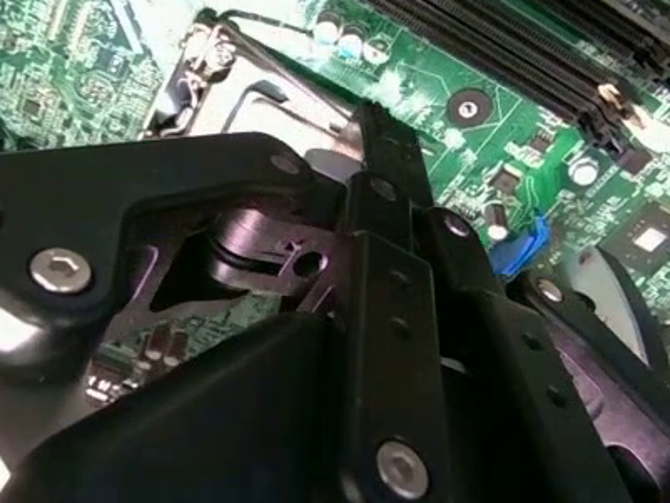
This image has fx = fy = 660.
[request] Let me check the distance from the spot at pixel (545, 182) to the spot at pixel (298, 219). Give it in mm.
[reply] 102
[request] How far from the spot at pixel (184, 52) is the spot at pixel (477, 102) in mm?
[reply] 79
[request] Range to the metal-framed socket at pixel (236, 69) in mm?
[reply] 170
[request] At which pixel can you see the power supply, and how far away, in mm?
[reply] not in view
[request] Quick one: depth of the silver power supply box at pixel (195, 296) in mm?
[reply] not found
